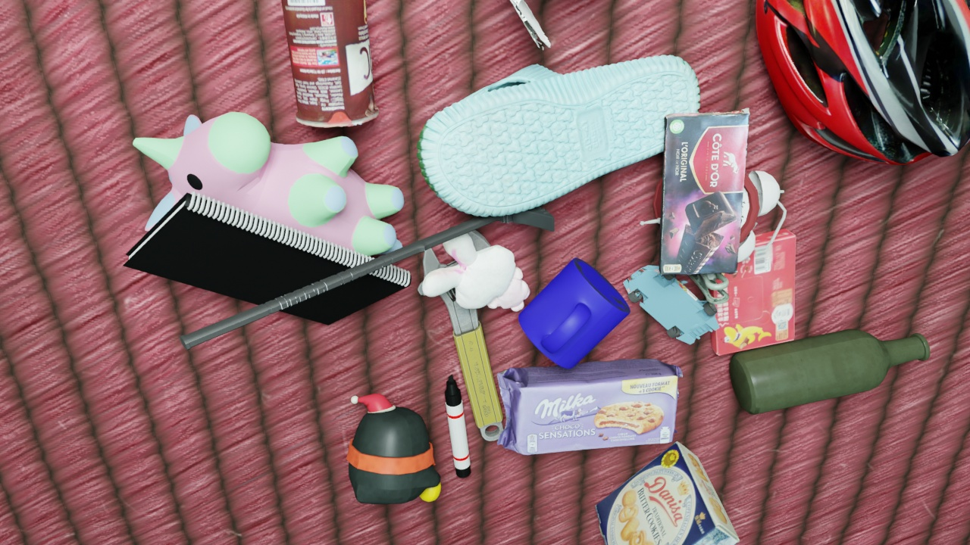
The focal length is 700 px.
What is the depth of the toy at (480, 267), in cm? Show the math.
Endpoints: (418, 286), (528, 286)
Actual size ≈ 10.9 cm
Size in pixels = 528 − 418 = 110 px
Depth = focal length × actual size / size in pixels = 700 × 10.9 / 110 = 69.4 cm
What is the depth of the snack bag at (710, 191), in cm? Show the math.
Endpoints: (708, 113), (699, 273)
Actual size ≈ 14.9 cm
Size in pixels = √((708 − 699)² + (273 − 113)²) = 160 px
Depth = focal length × actual size / size in pixels = 700 × 14.9 / 160 = 65.2 cm
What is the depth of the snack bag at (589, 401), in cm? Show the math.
Endpoints: (505, 411), (678, 397)
Actual size ≈ 19.6 cm
Size in pixels = √((678 − 505)² + (411 − 397)²) = 174 px
Depth = focal length × actual size / size in pixels = 700 × 19.6 / 174 = 78.9 cm
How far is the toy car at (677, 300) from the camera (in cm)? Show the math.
Endpoints: (634, 272), (703, 334)
Actual size ≈ 9.9 cm
Size in pixels = √((703 − 634)² + (334 − 272)²) = 93 px
Depth = focal length × actual size / size in pixels = 700 × 9.9 / 93 = 74.5 cm
